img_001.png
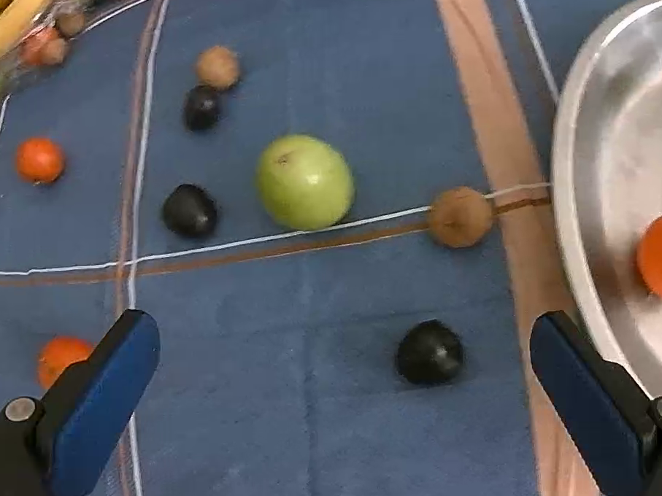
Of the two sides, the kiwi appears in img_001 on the right.
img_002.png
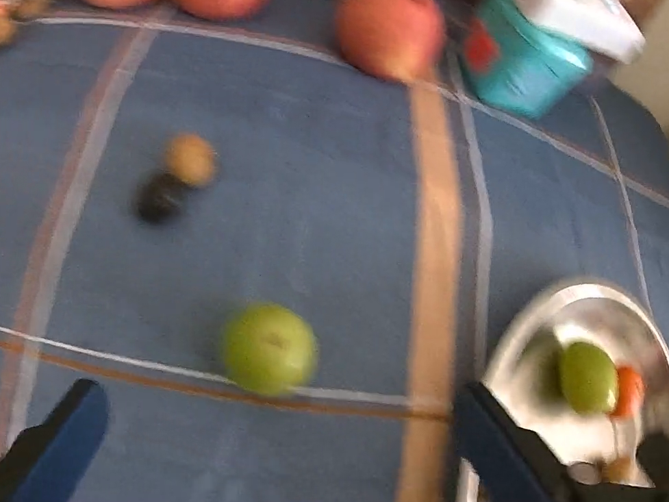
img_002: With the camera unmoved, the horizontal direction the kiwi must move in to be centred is right.
